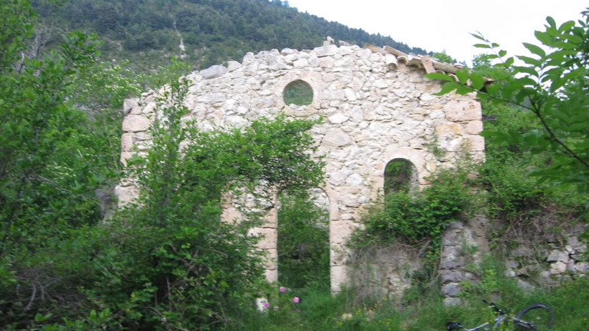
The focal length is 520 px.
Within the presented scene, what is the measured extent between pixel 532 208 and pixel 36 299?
275 inches

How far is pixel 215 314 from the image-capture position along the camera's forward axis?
15.5 feet

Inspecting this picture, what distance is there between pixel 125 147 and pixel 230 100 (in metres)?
1.89

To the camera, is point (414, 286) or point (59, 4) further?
point (414, 286)

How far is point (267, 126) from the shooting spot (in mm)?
7111

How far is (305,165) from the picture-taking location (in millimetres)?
7105

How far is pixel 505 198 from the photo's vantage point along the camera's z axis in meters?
8.05

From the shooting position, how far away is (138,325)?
4.67m

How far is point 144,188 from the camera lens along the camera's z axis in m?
5.16

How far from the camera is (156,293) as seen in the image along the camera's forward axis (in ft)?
15.9

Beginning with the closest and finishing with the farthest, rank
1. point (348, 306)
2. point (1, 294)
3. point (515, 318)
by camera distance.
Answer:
point (1, 294) → point (515, 318) → point (348, 306)

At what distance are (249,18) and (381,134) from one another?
1714 centimetres

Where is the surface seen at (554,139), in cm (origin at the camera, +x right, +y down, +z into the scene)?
(110, -11, 218)

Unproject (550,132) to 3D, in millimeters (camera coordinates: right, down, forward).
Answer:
(1076, -141, 2178)

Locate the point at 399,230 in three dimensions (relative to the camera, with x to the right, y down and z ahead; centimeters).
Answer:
(161, 100, 800)

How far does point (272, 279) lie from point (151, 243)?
11.3ft

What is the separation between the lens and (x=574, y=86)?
8.24 feet

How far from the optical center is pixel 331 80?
29.1 feet

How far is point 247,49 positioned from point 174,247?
1685 cm

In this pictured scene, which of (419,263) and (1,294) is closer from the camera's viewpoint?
(1,294)

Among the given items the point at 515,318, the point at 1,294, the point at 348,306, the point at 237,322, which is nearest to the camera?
the point at 1,294

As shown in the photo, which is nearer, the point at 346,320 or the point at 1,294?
the point at 1,294

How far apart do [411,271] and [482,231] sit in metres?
1.34
